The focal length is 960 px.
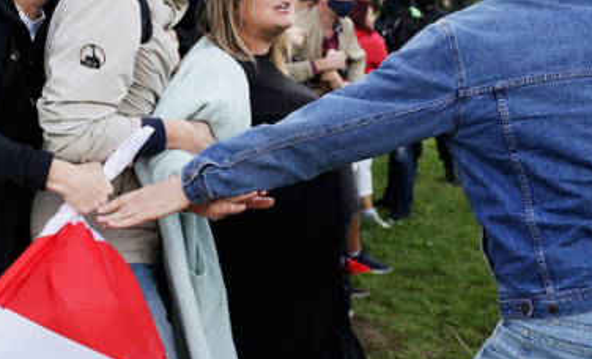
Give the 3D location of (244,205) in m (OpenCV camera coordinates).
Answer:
(-0.15, 0.07, 2.76)

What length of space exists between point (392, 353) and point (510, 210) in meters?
3.65

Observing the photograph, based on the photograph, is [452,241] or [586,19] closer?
[586,19]

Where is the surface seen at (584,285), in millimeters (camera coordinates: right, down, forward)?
(658, 242, 2262)

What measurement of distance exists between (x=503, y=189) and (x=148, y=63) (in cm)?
119

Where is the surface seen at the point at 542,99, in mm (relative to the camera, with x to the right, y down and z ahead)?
(563, -183, 2249)

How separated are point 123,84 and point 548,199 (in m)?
1.20

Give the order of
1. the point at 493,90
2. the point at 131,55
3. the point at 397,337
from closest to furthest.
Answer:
1. the point at 493,90
2. the point at 131,55
3. the point at 397,337

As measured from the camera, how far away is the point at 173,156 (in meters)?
2.80

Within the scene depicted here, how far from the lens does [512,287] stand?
2.36 metres

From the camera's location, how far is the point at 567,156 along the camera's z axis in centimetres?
225

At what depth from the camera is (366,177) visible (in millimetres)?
7846

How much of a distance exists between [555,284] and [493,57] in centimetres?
54

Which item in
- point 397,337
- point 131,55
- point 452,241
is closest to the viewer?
point 131,55

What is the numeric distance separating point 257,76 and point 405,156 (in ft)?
20.4

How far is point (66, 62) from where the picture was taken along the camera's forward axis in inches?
104

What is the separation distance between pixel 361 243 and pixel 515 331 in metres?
6.22

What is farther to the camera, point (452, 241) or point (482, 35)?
point (452, 241)

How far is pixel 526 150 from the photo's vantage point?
228 centimetres

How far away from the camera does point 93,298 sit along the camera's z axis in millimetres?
2682

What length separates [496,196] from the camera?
2356 millimetres

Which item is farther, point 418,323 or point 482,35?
point 418,323

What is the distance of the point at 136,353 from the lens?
107 inches
